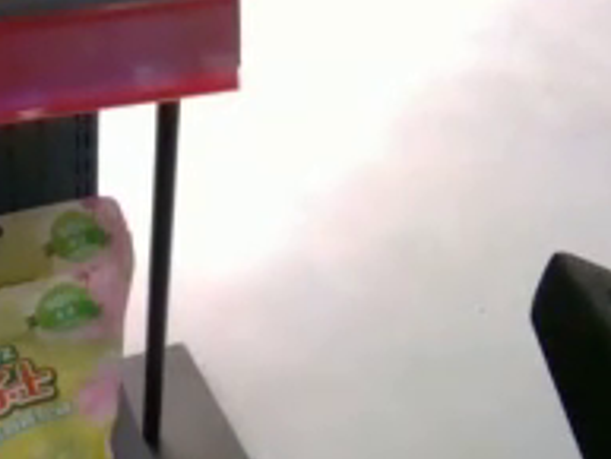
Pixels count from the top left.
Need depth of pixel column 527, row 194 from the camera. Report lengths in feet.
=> That's 6.4 ft.
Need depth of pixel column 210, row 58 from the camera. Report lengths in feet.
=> That's 1.4 ft.
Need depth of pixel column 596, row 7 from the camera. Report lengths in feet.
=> That's 7.9 ft.
